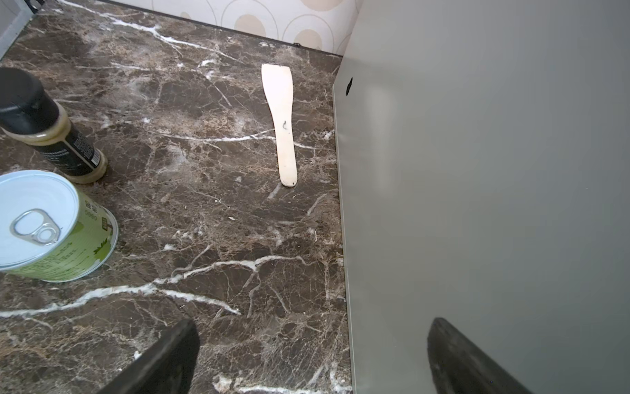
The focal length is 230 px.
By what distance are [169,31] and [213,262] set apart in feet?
1.166

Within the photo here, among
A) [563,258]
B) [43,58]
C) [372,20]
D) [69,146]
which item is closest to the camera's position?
[563,258]

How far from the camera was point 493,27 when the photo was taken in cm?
12.2

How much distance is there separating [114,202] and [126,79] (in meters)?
0.172

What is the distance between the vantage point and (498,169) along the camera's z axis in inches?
4.47

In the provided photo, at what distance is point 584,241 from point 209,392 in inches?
10.68

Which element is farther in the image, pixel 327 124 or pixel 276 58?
pixel 276 58

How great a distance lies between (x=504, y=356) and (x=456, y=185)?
8.0 centimetres

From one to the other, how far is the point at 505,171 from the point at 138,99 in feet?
1.293

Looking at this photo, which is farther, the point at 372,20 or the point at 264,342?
the point at 372,20

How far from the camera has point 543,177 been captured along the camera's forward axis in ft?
0.312

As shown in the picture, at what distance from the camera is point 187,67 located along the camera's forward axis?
0.348 meters

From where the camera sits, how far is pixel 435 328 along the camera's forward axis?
0.295 feet

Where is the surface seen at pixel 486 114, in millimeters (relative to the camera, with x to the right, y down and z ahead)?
(88, -39, 122)

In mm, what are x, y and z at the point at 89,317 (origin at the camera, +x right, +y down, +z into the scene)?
(-205, 102, 204)

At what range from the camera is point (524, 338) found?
0.096 m

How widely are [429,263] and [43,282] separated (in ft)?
1.078

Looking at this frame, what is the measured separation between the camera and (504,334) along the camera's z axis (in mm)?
104

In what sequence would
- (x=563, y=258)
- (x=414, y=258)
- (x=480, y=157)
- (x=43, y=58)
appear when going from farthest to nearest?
(x=43, y=58) → (x=414, y=258) → (x=480, y=157) → (x=563, y=258)

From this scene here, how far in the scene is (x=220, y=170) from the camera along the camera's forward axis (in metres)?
0.294

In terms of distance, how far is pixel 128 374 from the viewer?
2.52 inches

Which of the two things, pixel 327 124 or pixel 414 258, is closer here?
pixel 414 258

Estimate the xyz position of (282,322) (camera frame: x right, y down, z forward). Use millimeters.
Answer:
(-35, 124, 242)
